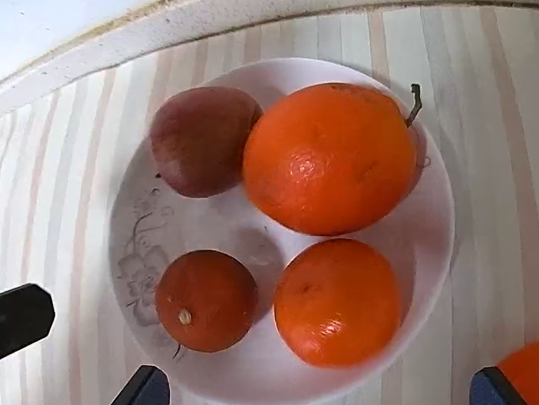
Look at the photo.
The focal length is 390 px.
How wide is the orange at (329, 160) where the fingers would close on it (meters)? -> 0.080 m
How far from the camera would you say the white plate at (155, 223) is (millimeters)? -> 249 mm
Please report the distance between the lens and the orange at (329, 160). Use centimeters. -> 16.1 cm
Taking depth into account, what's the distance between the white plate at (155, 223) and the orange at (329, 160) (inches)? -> 5.7 in
